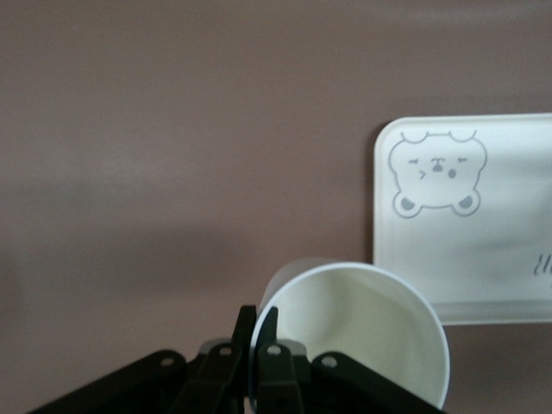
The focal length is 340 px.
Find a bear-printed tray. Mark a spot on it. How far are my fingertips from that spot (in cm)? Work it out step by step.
Where the fingertips would meet: pixel (257, 337), depth ≈ 16.4 cm
Bear-printed tray: pixel (462, 183), depth ≈ 35.0 cm
Ahead = object depth − fingertip depth = 35.0 − 16.4 = 18.6 cm
Right of the fingertips ≈ 20.4 cm
Down from the fingertips ≈ -9.1 cm
Total distance = √(ahead² + right² + down²) = √(18.6² + 20.4² + (-9.1)²) = 29.1 cm
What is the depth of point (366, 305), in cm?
20.3
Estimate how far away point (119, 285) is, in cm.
36.7
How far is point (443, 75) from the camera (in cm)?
33.9
